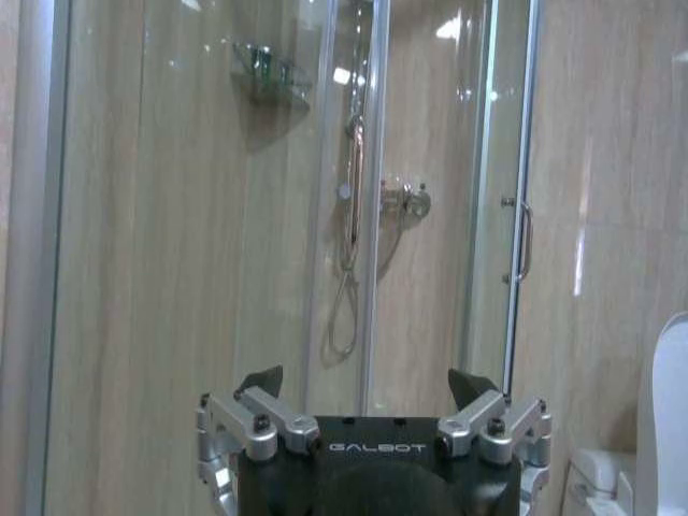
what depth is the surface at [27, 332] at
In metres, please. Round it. It's about 0.43 m away.
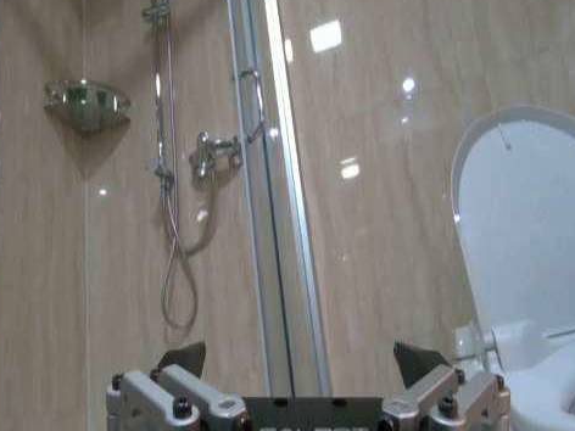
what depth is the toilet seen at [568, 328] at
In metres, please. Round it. It's about 0.88 m away.
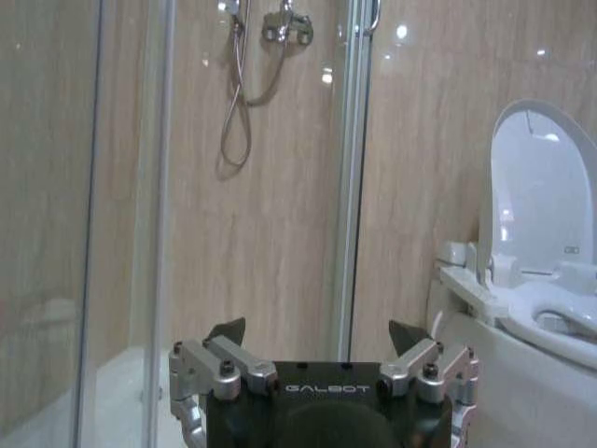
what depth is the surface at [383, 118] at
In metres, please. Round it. It's about 1.26 m away.
